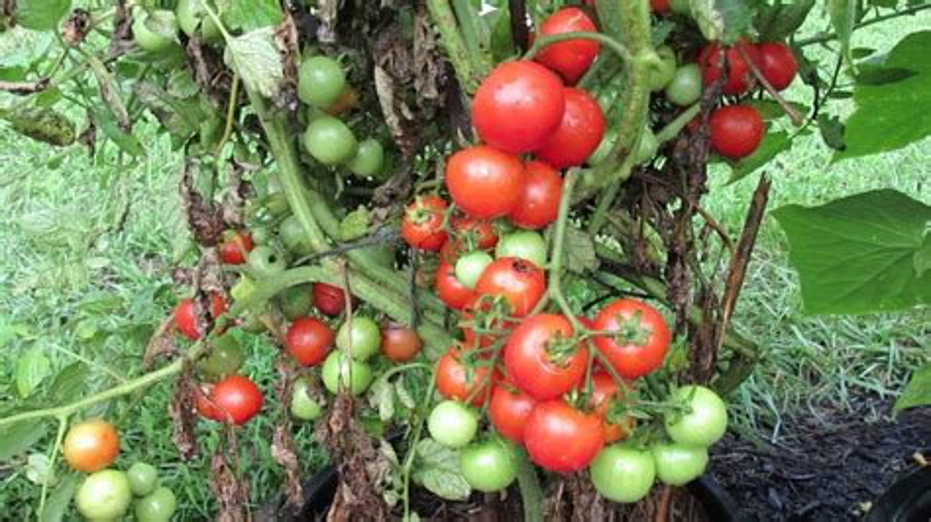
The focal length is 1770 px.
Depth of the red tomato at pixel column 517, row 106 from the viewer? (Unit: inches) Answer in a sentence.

Along the camera's viewing axis, the red tomato at pixel column 517, row 106 is 26.0 inches out.

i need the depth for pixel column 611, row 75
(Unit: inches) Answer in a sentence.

The camera is separated from pixel column 611, row 75 by 28.8 inches.

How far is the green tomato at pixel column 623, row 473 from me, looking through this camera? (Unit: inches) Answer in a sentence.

The green tomato at pixel column 623, row 473 sits 28.0 inches from the camera.

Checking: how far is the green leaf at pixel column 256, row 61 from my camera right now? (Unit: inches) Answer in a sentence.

From the viewpoint of this photo, the green leaf at pixel column 256, row 61 is 28.5 inches away.

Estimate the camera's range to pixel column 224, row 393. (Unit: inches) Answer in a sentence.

The camera sees pixel column 224, row 393 at a depth of 32.9 inches.

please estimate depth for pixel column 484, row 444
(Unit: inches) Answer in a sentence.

In this image, the depth of pixel column 484, row 444 is roughly 29.0 inches.

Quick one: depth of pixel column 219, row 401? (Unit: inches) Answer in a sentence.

From where the picture was taken, pixel column 219, row 401 is about 32.9 inches away.

